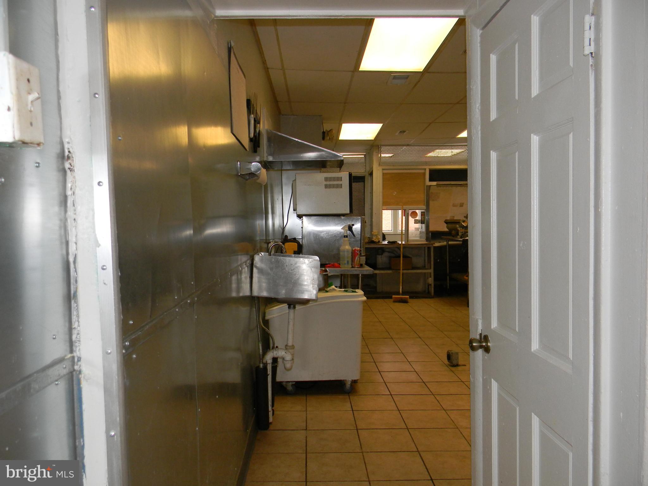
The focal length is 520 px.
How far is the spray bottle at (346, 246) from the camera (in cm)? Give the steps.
Opposite edges: (347, 224), (345, 268)
Physical span ≈ 34.3 cm
Span in the image = √((347 - 345)² + (268 - 224)²) = 44 px
Distance = focal length · physical span / span in the image = 520 · 34.3 / 44 = 405.4 cm
